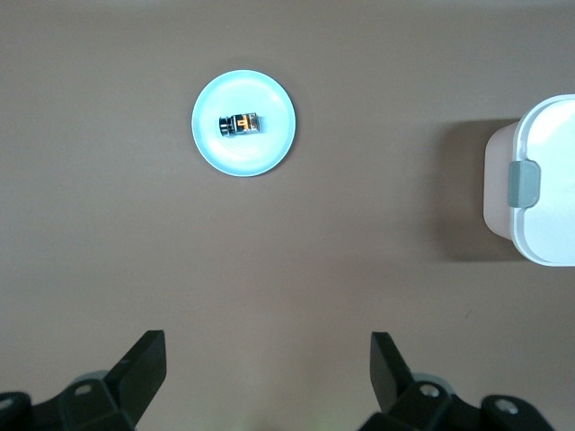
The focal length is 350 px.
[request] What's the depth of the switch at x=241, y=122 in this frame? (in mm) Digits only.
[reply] 600
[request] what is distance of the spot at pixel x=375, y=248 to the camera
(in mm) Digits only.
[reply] 651
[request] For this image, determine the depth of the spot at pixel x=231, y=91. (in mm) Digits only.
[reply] 622
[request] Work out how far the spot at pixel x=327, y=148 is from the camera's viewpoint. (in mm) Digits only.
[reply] 634
